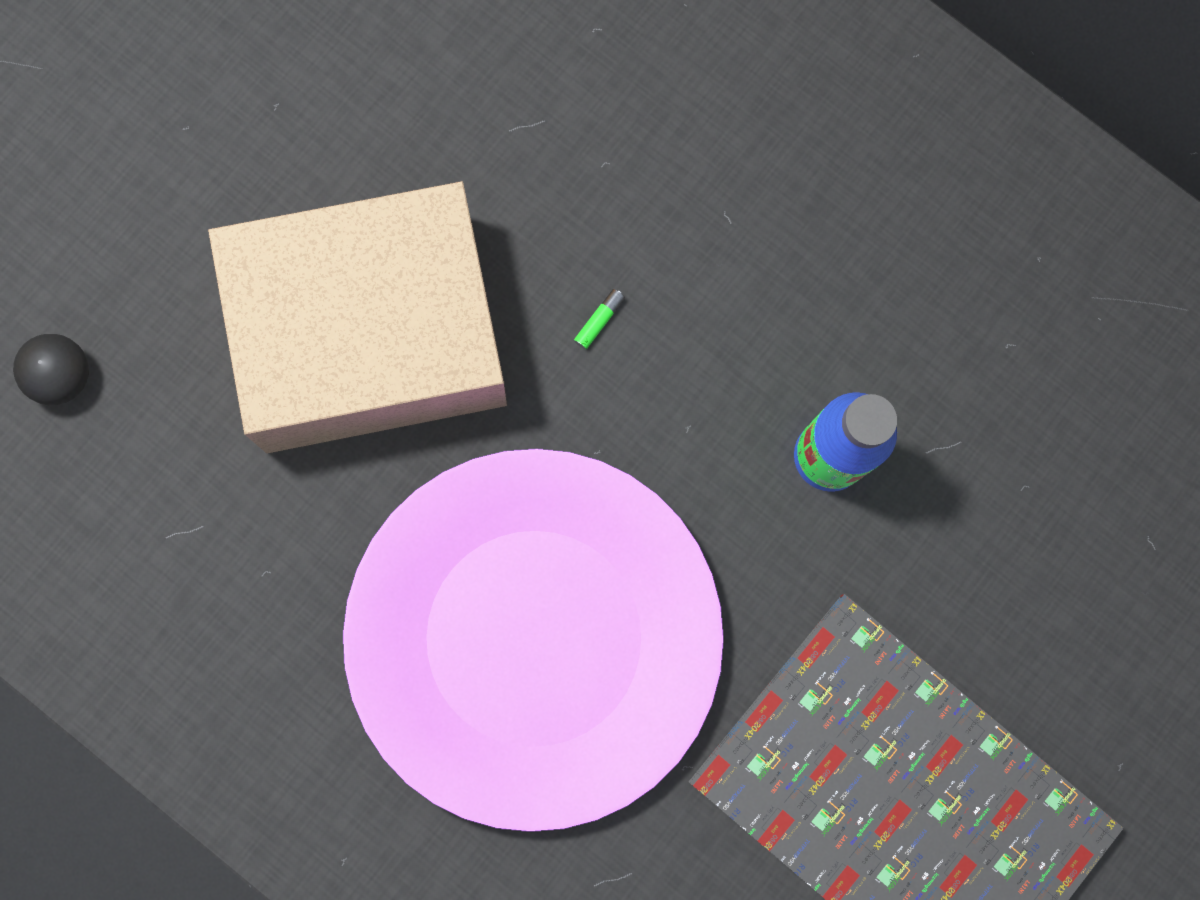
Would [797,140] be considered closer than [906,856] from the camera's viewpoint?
No

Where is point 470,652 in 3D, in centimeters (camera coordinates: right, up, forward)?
(-8.4, -13.1, 103.6)

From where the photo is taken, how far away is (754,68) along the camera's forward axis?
110.7cm

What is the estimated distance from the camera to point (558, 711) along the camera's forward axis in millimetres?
1032

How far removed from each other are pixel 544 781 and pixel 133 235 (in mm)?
455

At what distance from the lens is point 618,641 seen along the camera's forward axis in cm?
104.0

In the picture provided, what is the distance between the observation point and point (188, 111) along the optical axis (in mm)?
1090

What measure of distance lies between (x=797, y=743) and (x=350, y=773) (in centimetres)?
28.7

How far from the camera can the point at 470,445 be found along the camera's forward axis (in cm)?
106.1

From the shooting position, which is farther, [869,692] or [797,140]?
[797,140]

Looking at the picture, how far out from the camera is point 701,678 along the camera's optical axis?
1023mm

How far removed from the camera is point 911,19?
43.95 inches

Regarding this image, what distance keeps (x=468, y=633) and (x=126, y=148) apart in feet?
1.32

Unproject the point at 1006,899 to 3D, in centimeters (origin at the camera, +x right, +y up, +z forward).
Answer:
(25.8, -28.5, 101.4)

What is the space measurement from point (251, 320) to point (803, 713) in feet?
1.41

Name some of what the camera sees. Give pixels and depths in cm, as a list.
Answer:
- box [357,318]: 99.1 cm
- bottle [846,441]: 94.7 cm

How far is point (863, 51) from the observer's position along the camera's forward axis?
111.2 cm
